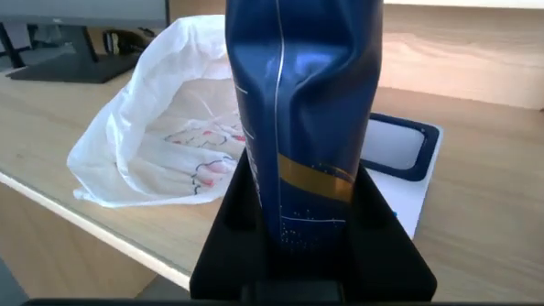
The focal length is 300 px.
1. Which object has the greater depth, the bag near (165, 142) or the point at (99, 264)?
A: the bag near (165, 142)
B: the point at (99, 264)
B: the point at (99, 264)
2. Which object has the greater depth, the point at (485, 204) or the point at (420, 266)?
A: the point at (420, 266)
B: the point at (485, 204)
B: the point at (485, 204)
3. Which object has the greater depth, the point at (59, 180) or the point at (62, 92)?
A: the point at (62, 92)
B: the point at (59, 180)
A: the point at (62, 92)
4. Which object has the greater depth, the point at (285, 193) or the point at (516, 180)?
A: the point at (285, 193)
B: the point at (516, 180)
B: the point at (516, 180)
